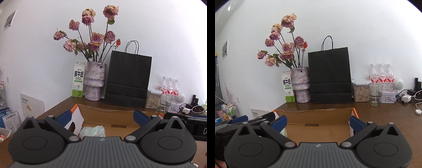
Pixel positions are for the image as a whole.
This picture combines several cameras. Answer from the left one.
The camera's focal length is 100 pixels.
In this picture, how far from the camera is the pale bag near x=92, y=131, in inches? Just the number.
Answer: 8.5
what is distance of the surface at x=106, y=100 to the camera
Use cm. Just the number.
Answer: 59.2
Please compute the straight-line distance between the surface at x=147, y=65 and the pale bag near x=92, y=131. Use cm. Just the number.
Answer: 48.4
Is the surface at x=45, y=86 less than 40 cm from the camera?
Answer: no
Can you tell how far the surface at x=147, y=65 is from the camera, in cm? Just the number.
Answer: 52.6
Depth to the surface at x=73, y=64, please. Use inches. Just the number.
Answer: 27.9
